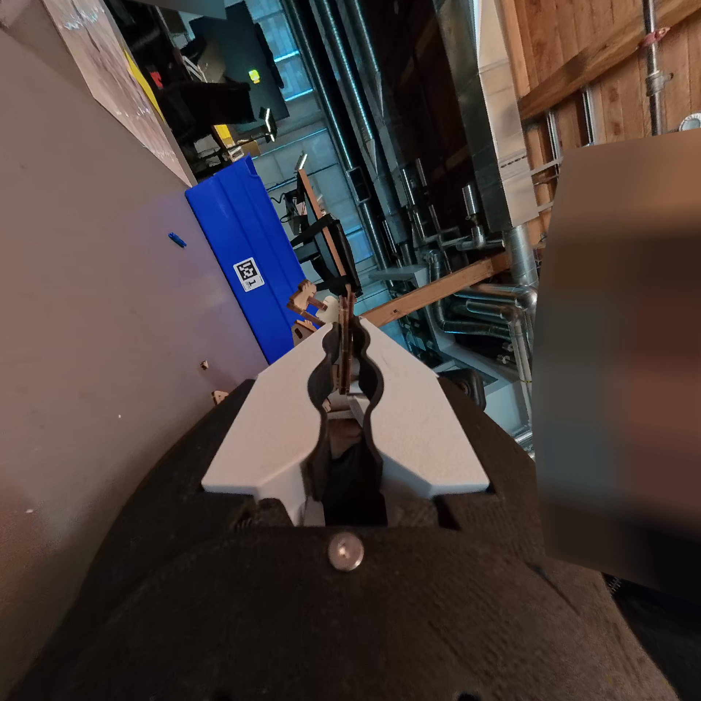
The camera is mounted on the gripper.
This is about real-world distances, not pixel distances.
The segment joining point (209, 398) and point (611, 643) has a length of 21.3 centimetres.
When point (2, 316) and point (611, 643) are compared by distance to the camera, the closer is point (611, 643).
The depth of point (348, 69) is 441.1 centimetres.
